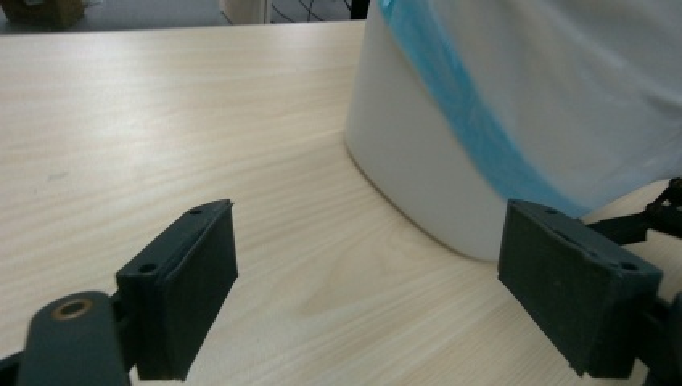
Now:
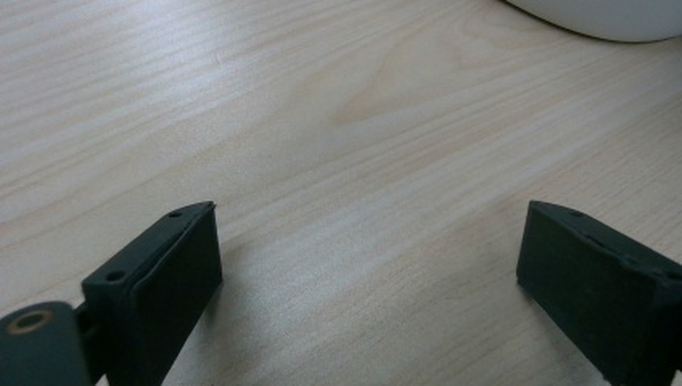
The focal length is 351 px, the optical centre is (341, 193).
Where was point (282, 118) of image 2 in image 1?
[266, 308]
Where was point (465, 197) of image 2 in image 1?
[384, 374]
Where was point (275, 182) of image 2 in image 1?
[261, 361]
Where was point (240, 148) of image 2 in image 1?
[237, 333]
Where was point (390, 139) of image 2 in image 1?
[337, 328]
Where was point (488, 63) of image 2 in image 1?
[401, 270]
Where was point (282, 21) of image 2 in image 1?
[267, 227]
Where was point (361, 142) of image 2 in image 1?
[319, 330]
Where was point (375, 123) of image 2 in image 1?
[328, 315]
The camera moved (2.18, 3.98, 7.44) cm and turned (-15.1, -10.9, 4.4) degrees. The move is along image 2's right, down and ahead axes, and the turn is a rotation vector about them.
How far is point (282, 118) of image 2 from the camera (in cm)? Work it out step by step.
Match in image 1: (266, 308)
Lens distortion: small
Without the rotation = (266, 308) rotated by (15.1, 10.9, -4.4) degrees = (341, 213)
Parallax in y = 213 - 118 = 95 px
Pixels from centre = 213 - 193 = 20 px
Depth = (focal length * move down - pixels from centre * move ahead) / parallax = (351 * 3.98 - 20 * 7.44) / 95 = (1396.98 - 148.8) / 95 = 1248.18 / 95 = 13.1 cm
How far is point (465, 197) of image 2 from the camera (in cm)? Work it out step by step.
Match in image 1: (384, 374)
Lens distortion: small
Without the rotation = (384, 374) rotated by (15.1, 10.9, -4.4) degrees = (457, 268)
Parallax in y = 268 - 197 = 71 px
Pixels from centre = 268 - 193 = 75 px
Depth = (focal length * move down - pixels from centre * move ahead) / parallax = (351 * 3.98 - 75 * 7.44) / 71 = (1396.98 - 558) / 71 = 838.98 / 71 = 11.8 cm
